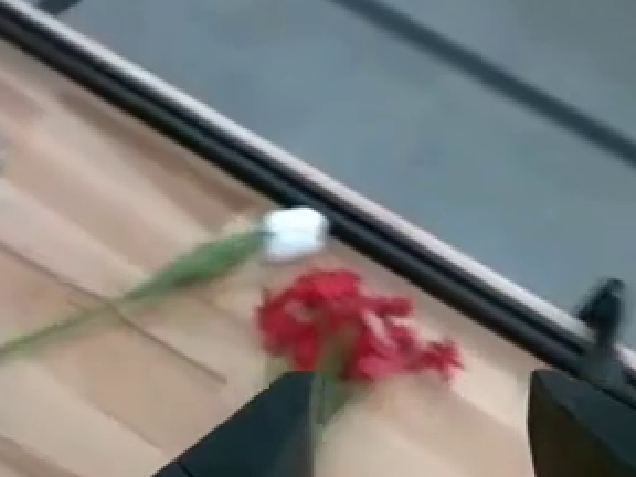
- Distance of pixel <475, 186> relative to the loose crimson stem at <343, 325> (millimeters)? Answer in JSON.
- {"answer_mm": 1246}
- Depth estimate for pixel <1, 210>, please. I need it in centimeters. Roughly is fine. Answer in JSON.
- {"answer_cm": 51}
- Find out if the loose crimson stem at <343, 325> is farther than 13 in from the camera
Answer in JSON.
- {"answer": true}
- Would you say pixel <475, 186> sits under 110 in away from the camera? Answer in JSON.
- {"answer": true}
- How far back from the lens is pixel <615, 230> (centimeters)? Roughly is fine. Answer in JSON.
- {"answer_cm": 156}
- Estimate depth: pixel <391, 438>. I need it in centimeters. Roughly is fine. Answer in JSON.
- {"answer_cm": 43}
